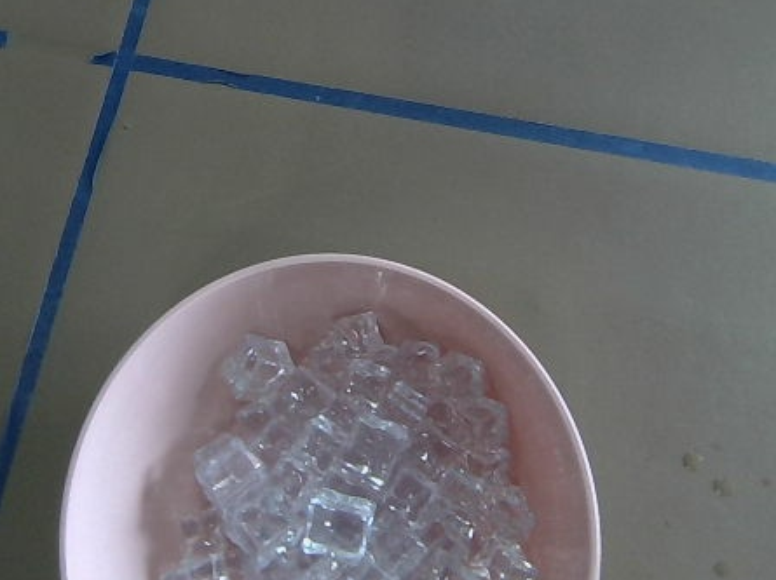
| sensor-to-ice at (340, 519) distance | 33 centimetres |
